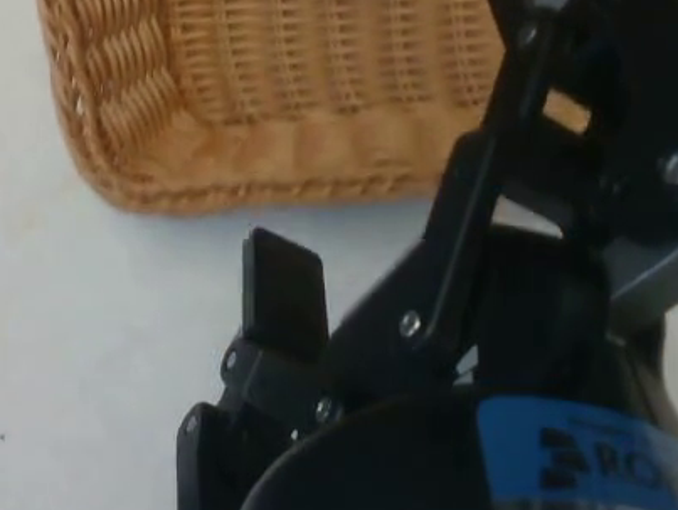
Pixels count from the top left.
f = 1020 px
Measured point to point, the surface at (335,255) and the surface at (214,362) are 8.2 cm apart.
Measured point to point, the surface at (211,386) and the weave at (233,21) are 17.3 cm apart.
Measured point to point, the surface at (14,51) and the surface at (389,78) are 17.8 cm apart.
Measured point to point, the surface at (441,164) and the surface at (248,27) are 11.3 cm apart.
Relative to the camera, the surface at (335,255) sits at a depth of 46.0 cm.
